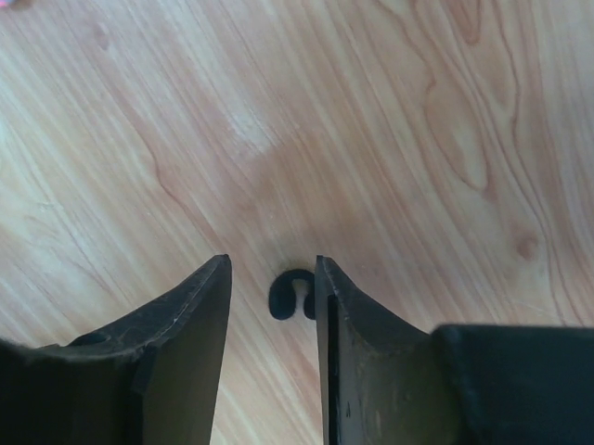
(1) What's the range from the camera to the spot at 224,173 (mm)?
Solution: Its depth is about 163 millimetres.
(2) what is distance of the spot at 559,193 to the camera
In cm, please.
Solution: That's 14.9 centimetres.
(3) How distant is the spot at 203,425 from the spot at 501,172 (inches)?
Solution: approx 5.2 inches
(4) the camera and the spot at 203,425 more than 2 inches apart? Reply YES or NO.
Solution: YES
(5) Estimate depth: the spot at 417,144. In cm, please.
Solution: Roughly 14.8 centimetres.
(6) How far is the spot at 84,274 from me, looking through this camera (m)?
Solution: Close to 0.194 metres.
